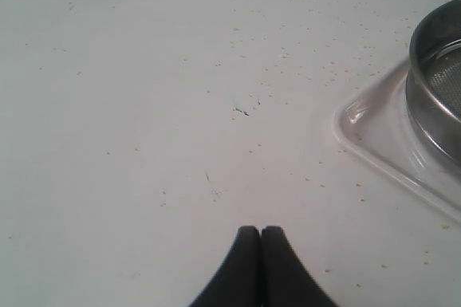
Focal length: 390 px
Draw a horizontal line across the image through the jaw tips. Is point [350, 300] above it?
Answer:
no
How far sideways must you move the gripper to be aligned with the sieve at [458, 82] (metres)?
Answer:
right by 0.163 metres
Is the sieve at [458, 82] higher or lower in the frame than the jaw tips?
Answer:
higher
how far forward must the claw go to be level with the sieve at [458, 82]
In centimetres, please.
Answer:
about 21.8 centimetres
